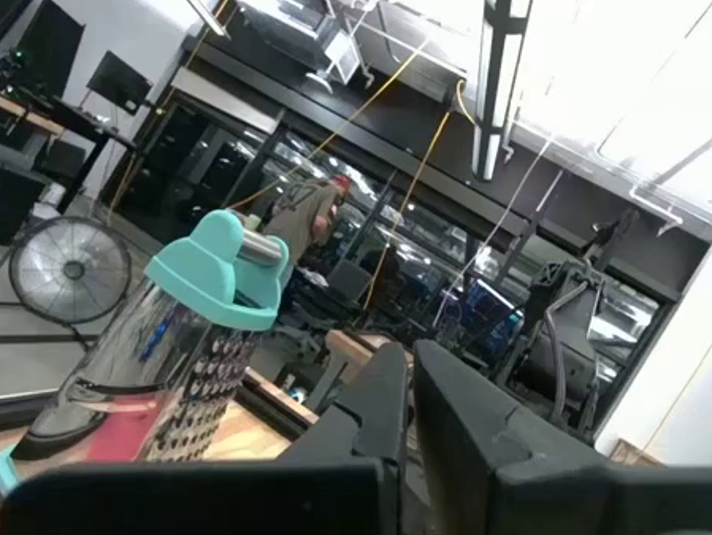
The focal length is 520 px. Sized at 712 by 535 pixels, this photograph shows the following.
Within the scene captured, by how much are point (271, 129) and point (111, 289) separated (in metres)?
2.84

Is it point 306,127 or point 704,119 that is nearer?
point 704,119

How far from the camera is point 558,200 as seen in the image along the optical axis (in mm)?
4989

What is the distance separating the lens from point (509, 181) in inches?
198.65

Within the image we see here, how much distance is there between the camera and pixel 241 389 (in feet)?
2.73

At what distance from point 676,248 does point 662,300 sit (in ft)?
1.71

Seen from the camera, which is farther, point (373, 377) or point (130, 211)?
point (130, 211)

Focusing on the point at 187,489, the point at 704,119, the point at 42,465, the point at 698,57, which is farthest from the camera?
the point at 704,119

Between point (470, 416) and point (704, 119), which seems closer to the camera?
point (470, 416)

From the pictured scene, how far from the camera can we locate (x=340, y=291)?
502.2 cm

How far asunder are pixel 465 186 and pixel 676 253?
2089 mm

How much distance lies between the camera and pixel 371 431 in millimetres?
66

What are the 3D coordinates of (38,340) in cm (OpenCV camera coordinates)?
(-158.3, 36.5, 258.1)

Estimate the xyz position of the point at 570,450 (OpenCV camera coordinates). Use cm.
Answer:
(2.6, 2.2, 6.2)

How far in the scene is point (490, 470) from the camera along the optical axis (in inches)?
2.34

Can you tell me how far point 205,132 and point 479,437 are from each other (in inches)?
214.64

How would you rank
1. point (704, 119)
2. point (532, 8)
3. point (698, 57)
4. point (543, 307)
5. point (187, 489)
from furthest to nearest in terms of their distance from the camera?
point (704, 119) → point (698, 57) → point (532, 8) → point (543, 307) → point (187, 489)

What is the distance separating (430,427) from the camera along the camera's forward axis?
8.7 centimetres

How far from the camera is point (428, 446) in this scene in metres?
0.09

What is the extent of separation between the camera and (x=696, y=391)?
176.12 inches

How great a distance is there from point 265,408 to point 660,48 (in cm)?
343.8

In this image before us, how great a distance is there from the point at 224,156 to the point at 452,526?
5.32 m

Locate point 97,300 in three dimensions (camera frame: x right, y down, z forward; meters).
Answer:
(-1.393, 0.181, 2.793)
